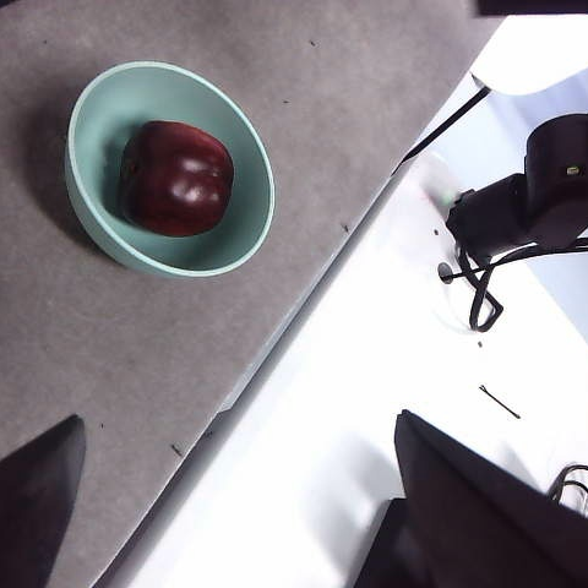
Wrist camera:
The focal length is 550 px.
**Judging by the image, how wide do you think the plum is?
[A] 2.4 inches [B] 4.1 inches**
A

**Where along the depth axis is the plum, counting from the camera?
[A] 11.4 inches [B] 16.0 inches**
A

